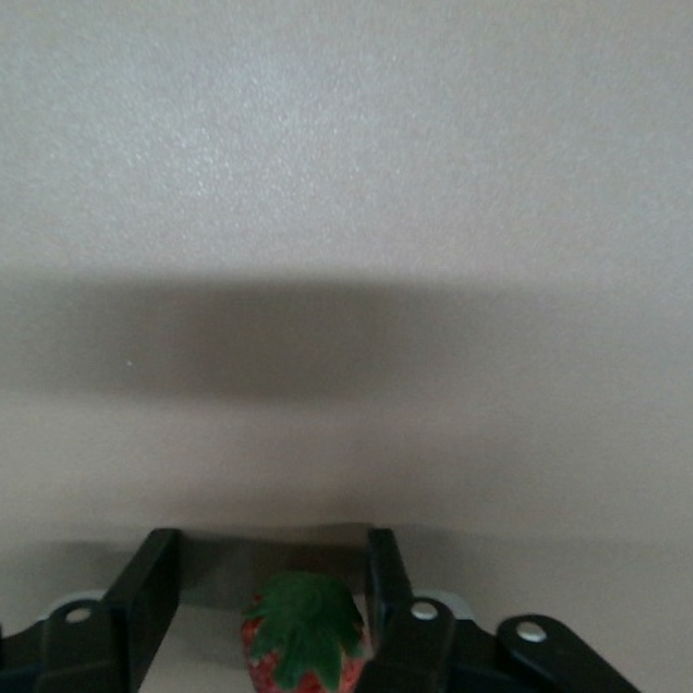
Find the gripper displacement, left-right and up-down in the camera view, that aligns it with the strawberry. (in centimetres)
1.0cm to the right, 0.1cm down
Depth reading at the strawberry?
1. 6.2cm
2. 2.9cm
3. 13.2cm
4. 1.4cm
3.
